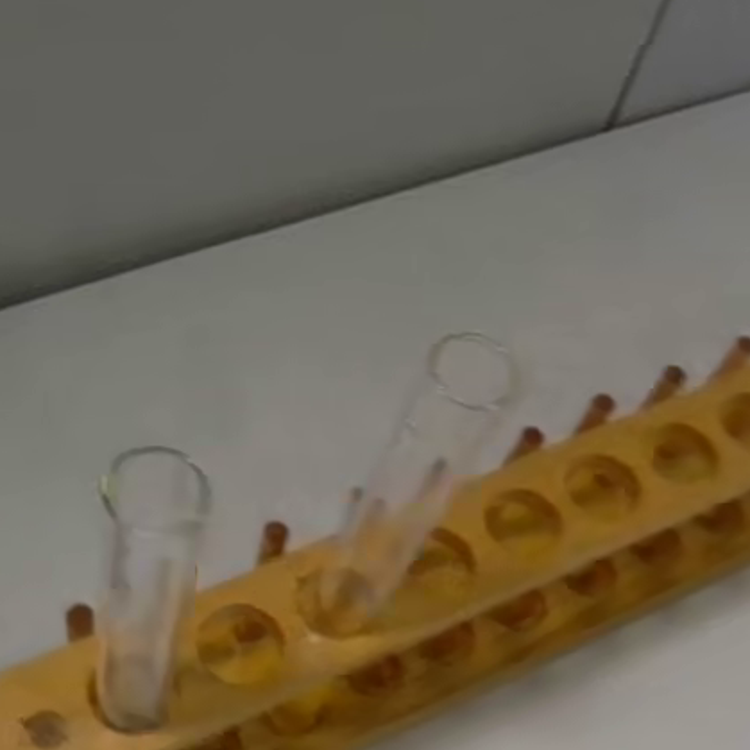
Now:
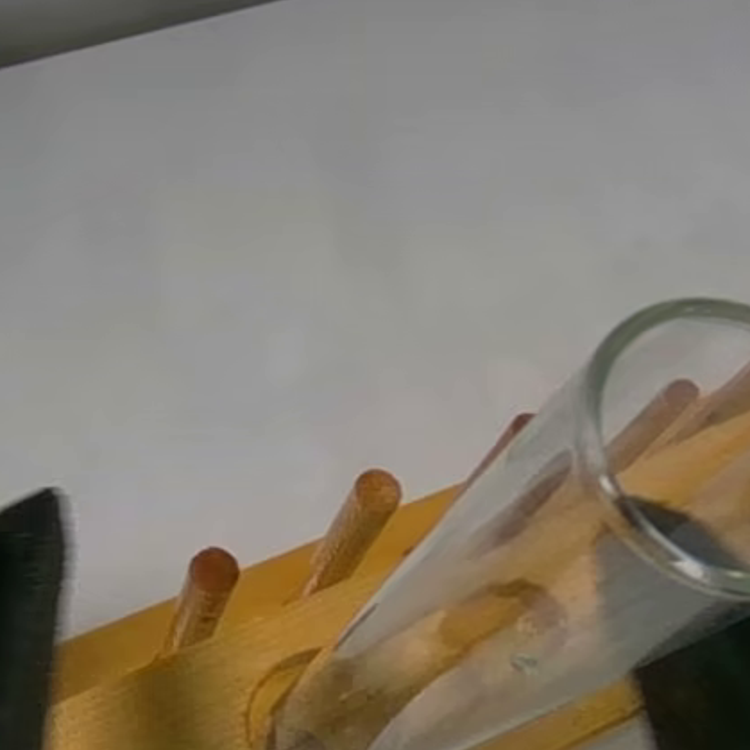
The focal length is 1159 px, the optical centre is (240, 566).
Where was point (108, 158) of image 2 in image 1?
[45, 373]
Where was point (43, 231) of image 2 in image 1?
[0, 424]
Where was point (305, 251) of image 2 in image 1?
[179, 428]
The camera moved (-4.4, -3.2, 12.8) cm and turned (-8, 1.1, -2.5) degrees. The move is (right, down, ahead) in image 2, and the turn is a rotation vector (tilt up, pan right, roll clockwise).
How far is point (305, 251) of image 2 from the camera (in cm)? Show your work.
In image 1: (179, 428)
Lens distortion: small
Without the rotation = (179, 428) rotated by (8, -1.1, 2.5) degrees = (165, 257)
Parallax in x = 165 - 305 = -140 px
Pixels from centre = 165 - 240 = -75 px
Depth = (focal length * move right - pixels from centre * move ahead) / parallax = (1159 * (-4.4) - (-75) * 12.8) / (-140) = (-5099.6 - (-960)) / (-140) = -4139.6 / (-140) = 29.6 cm
